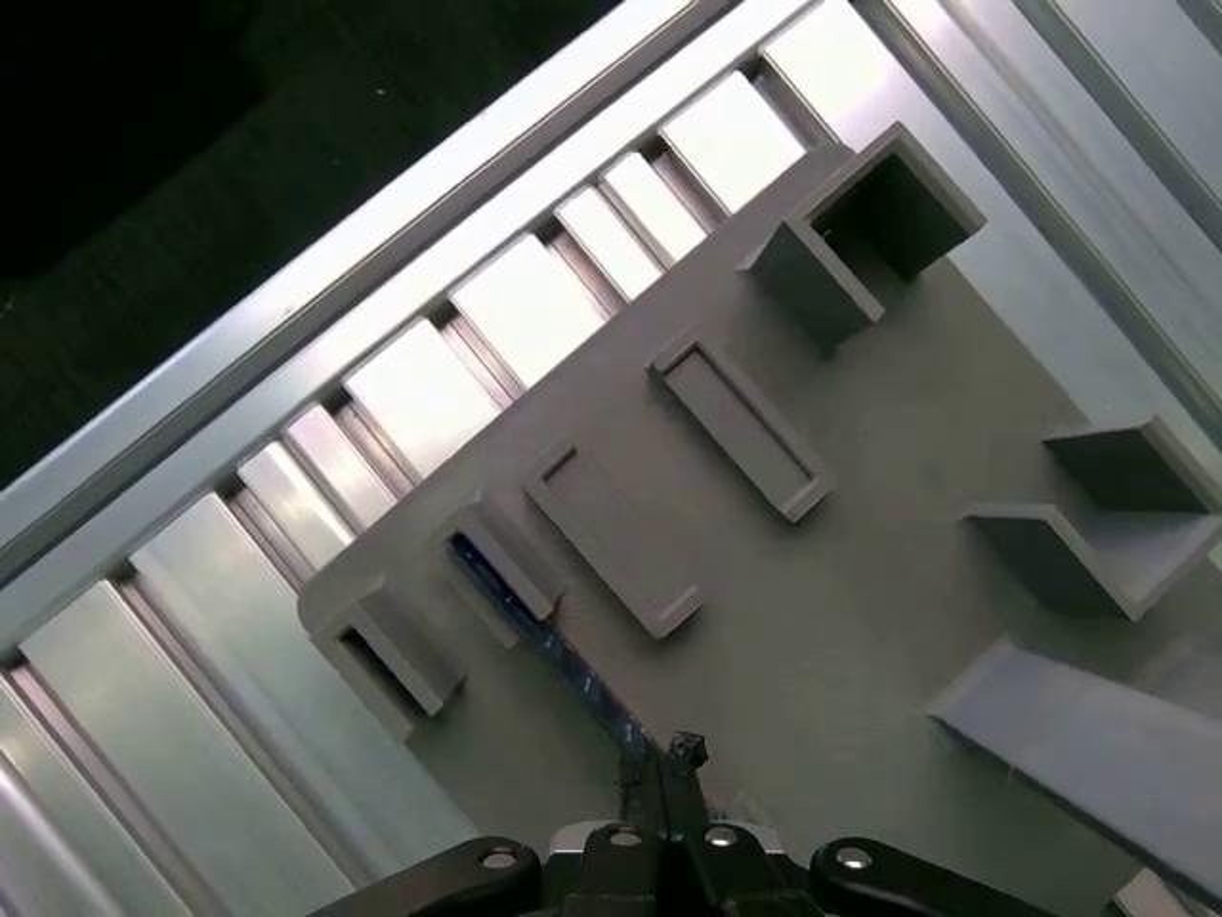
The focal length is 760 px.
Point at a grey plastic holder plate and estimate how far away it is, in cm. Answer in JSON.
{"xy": [711, 386], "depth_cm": 20.5}
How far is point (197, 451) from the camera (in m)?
0.217
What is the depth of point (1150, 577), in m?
0.178
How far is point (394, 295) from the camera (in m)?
0.220
